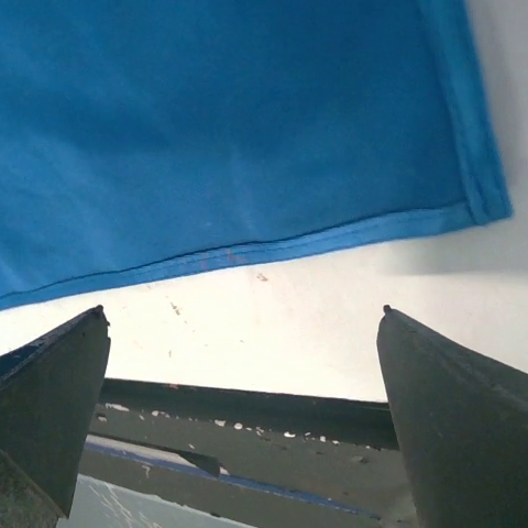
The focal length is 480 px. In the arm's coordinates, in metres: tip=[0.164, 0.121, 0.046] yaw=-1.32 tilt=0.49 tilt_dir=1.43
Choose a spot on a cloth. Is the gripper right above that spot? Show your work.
Cloth: at (40, 151)
Spot straight below the gripper: (286, 252)
Error right in the picture ≈ -0.113 m
Error up in the picture ≈ 0.015 m
Picture right, in the arm's axes = (cos(yaw), sin(yaw)) = (cos(-1.32), sin(-1.32)) = (0.248, -0.969)
Picture up, in the arm's axes = (-sin(yaw), cos(yaw)) = (0.969, 0.248)
Move = error right × picture right + error up × picture up = -0.113 × (0.248, -0.969) + 0.015 × (0.969, 0.248) = (-0.013, 0.113) m
New position = tip + move = (0.164, 0.121) + (-0.013, 0.113) = (0.151, 0.234) m
Length of the move = √((-0.013)² + 0.113²) = 0.114 m
Lined up (within 0.02 m)? 0.114 ≥ 0.02, so no
